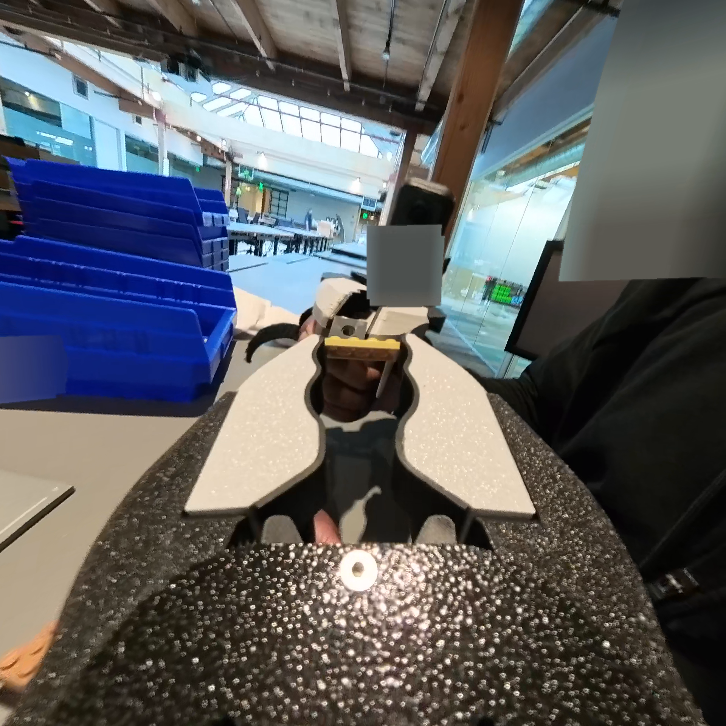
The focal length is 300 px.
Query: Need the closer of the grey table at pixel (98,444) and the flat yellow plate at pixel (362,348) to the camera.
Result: The flat yellow plate.
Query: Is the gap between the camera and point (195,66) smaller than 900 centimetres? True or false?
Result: True.
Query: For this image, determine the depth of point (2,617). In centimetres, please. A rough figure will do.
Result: Approx. 14 centimetres.
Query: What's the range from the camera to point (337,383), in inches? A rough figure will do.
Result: Approx. 9 inches.
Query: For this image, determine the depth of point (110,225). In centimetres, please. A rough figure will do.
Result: Approx. 55 centimetres.
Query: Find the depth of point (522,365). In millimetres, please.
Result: Approx. 3028 millimetres.
